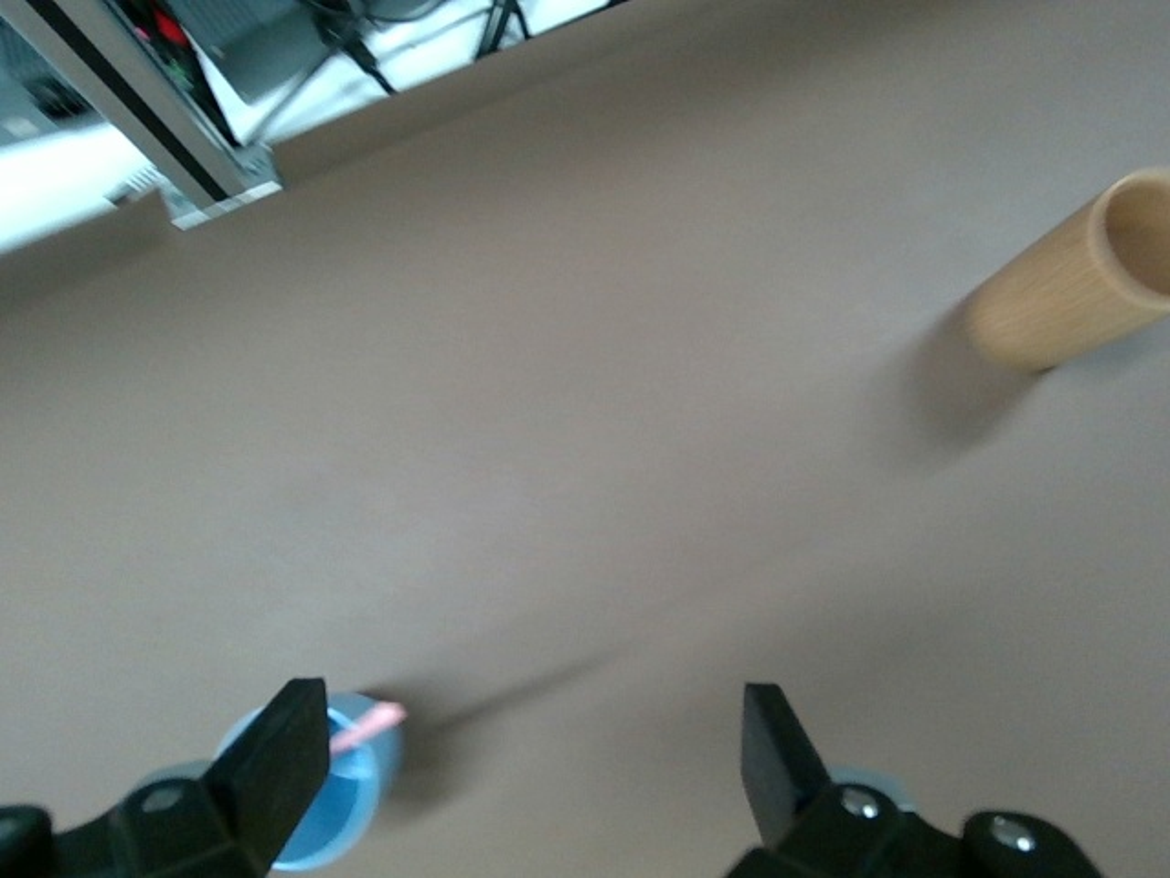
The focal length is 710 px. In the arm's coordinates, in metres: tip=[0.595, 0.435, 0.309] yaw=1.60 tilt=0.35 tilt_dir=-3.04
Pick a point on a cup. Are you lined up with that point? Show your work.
Cup: at (329, 818)
Going straight down, the gripper lands at: (583, 642)
Offset right in the image ≈ -0.138 m
Offset up in the image ≈ -0.089 m
Image right, in the arm's axes = (cos(yaw), sin(yaw)) = (cos(1.60), sin(1.60)) = (-0.029, 1.000)
Image up, in the arm's axes = (-sin(yaw), cos(yaw)) = (-1.000, -0.029)
Move = offset right · image right + offset up · image up = -0.138 · (-0.029, 1.000) + (-0.089) · (-1.000, -0.029) = (0.093, -0.135) m
New position = tip + move = (0.595, 0.435) + (0.093, -0.135) = (0.688, 0.300) m
Distance to move = √(0.093² + (-0.135)²) = 0.164 m
Lined up (within 0.02 m)? 0.164 ≥ 0.02, so no
